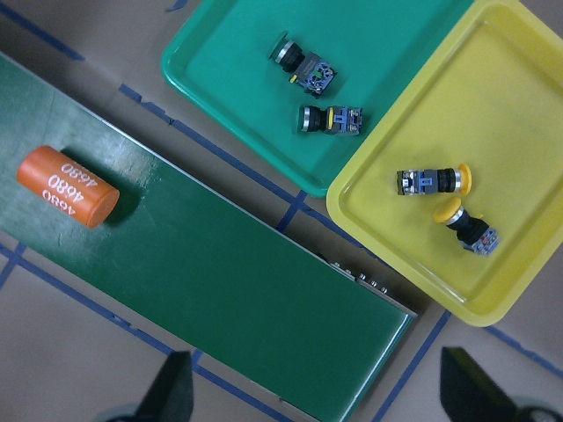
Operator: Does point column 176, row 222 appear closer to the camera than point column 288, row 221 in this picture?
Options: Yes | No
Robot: Yes
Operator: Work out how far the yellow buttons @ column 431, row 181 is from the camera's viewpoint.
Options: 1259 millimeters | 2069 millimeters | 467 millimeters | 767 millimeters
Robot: 467 millimeters
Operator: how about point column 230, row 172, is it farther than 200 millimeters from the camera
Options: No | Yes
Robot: Yes
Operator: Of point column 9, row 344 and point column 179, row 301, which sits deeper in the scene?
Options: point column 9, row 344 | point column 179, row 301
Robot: point column 9, row 344
